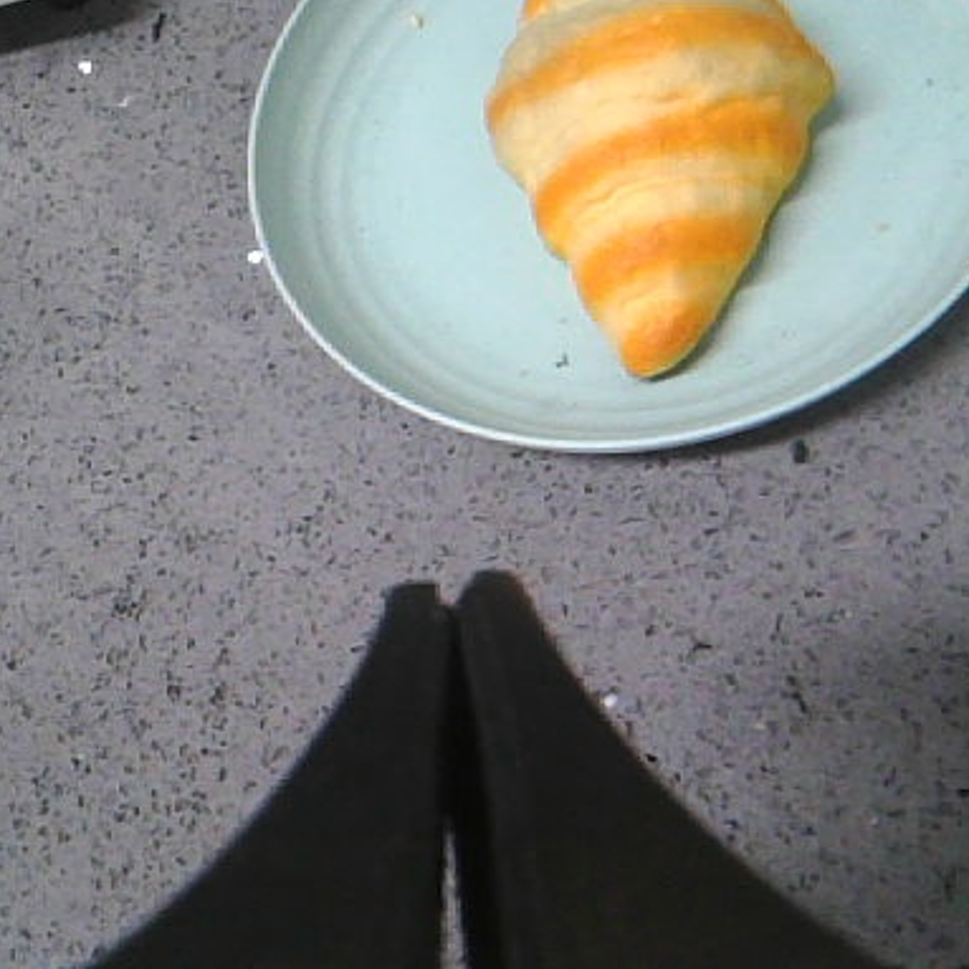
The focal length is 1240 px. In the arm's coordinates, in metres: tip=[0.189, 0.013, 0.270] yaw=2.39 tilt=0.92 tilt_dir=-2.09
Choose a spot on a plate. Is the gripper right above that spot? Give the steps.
Plate: pixel (408, 259)
Where the gripper would land: (712, 874)
Offset right in the picture ≈ -0.061 m
Offset up in the picture ≈ 0.158 m
Picture right, in the arm's axes = (cos(yaw), sin(yaw)) = (cos(2.39), sin(2.39)) = (-0.731, 0.683)
Picture up, in the arm's axes = (-sin(yaw), cos(yaw)) = (-0.683, -0.731)
Move = offset right × picture right + offset up × picture up = -0.061 × (-0.731, 0.683) + 0.158 × (-0.683, -0.731) = (-0.063, -0.157) m
Goal = tip + move = (0.189, 0.013) + (-0.063, -0.157) = (0.126, -0.144) m
Distance to move = √((-0.063)² + (-0.157)²) = 0.169 m
Lined up (within 0.02 m)? 0.169 ≥ 0.02, so no
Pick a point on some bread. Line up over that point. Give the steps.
Bread: pixel (661, 89)
Where the gripper would land: (712, 874)
Offset right in the picture ≈ 0.016 m (measured in the arm's xy plane; from this camera angle, the point appears left of the landing spot)
Offset up in the picture ≈ 0.161 m
Picture right, in the arm's axes = (cos(yaw), sin(yaw)) = (cos(2.39), sin(2.39)) = (-0.731, 0.683)
Picture up, in the arm's axes = (-sin(yaw), cos(yaw)) = (-0.683, -0.731)
Move = offset right × picture right + offset up × picture up = 0.016 × (-0.731, 0.683) + 0.161 × (-0.683, -0.731) = (-0.122, -0.107) m
Goal = tip + move = (0.189, 0.013) + (-0.122, -0.107) = (0.067, -0.094) m
Distance to move = √((-0.122)² + (-0.107)²) = 0.162 m
Already lined up (within 0.02 m)? 0.162 ≥ 0.02, so no
